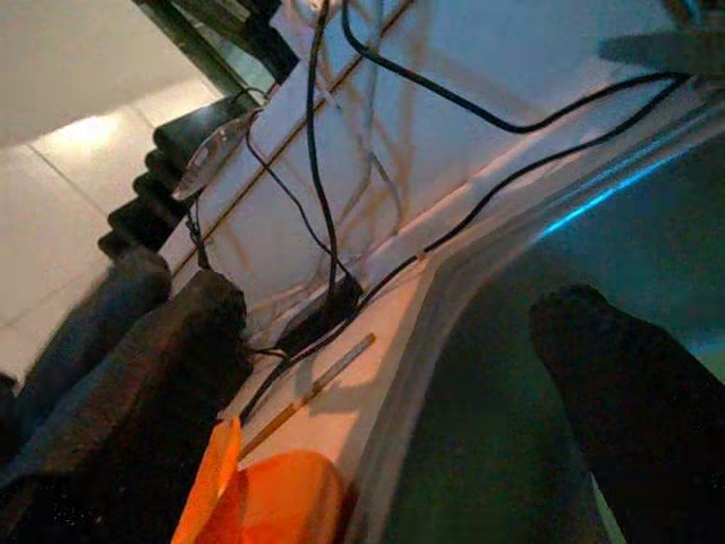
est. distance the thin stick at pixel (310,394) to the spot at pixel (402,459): 19 centimeters.
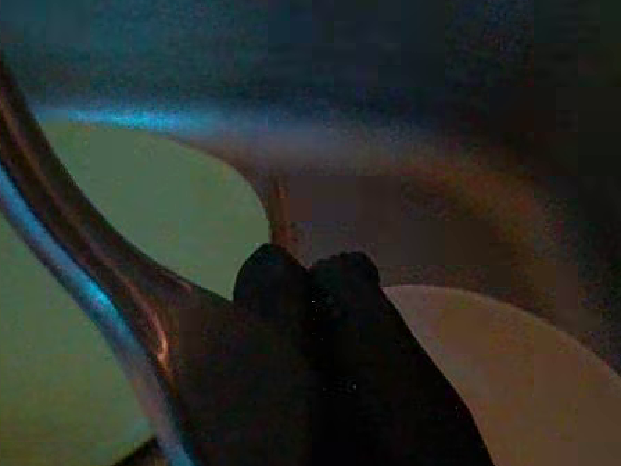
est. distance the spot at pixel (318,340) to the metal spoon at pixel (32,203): 4 centimeters.
